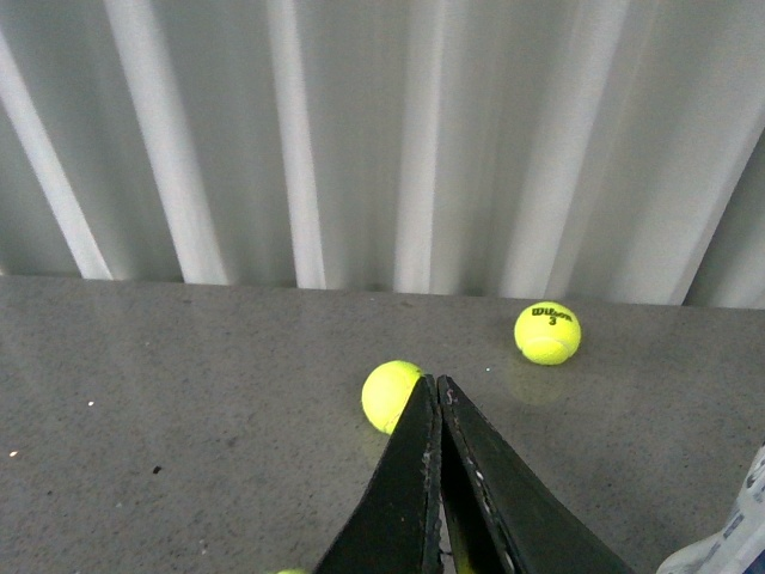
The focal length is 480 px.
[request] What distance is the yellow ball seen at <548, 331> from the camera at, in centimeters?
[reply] Looks like 50.3 centimeters.
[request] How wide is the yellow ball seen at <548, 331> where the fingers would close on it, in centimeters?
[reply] I'd say 6.8 centimeters.
